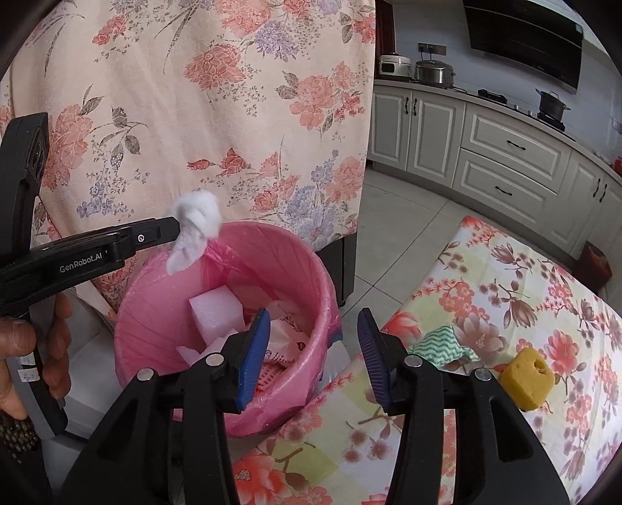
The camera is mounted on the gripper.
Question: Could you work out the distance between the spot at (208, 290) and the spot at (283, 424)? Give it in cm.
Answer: about 22.2 centimeters

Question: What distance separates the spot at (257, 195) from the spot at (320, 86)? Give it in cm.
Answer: about 24.2 centimeters

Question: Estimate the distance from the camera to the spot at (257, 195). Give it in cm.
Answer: about 39.0 centimeters

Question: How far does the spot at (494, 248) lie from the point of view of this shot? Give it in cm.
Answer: about 32.1 centimeters

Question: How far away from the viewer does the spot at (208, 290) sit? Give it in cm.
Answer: about 33.8 centimeters

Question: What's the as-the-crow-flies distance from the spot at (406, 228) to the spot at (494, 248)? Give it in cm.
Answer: about 104.2 centimeters

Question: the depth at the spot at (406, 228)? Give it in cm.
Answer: about 132.4 centimeters

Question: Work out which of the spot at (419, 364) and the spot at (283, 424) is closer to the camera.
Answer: the spot at (419, 364)

